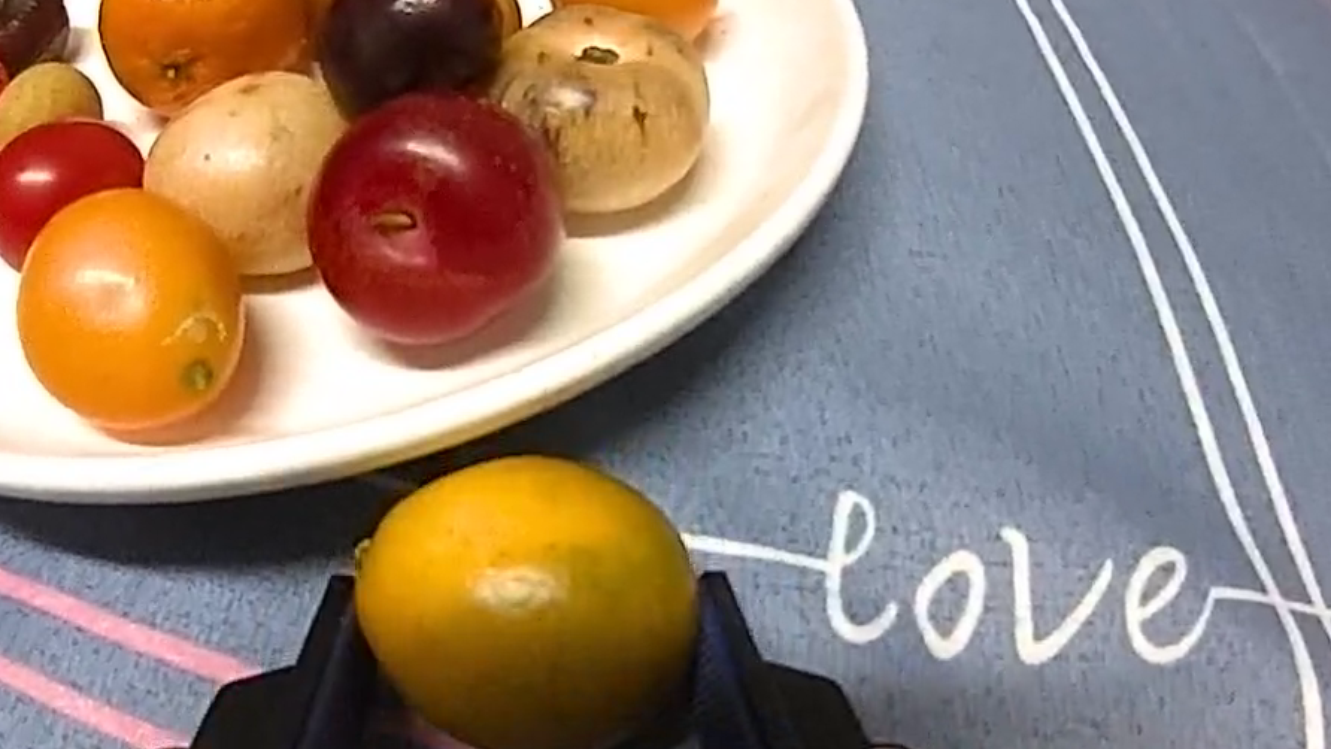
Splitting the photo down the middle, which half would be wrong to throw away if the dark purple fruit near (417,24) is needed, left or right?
left

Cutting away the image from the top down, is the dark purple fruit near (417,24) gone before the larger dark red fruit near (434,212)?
yes

